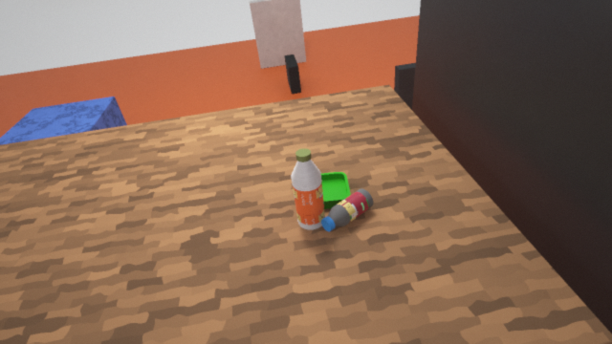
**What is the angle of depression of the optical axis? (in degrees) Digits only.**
36

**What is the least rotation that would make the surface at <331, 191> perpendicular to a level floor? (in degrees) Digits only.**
90

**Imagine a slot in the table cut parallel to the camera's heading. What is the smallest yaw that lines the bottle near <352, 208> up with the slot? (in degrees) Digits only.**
54

